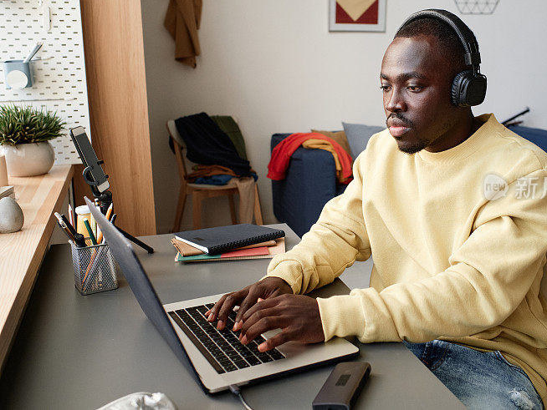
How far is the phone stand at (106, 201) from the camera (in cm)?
144.9
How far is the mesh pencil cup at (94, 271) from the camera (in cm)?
121.2
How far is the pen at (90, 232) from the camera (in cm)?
127.0
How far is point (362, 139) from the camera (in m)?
4.105
